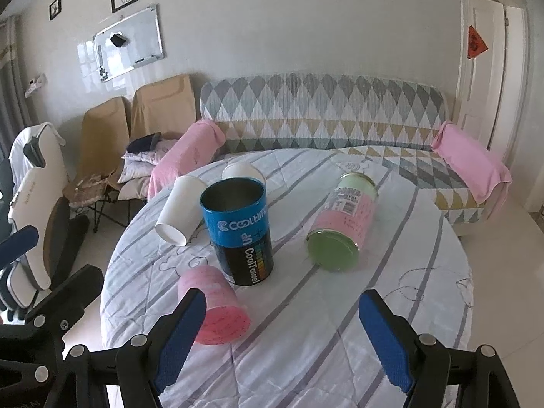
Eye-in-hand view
If a tape measure were stretched from the blue can at pixel (250, 256) to the green-and-pink can at pixel (335, 237), which way would it unroll in the image, right or left?
Right
If this photo were flipped upside down, would the pink roll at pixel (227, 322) appear above the green-and-pink can at pixel (335, 237)?
Yes
Filling the blank in 'the green-and-pink can at pixel (335, 237) is to the ___ of the pink roll', which word makes it false, left or right?
Left
Using the usual image convention with the origin at the top-left corner, which has a greater row index: the pink roll or the blue can at pixel (250, 256)?
The pink roll
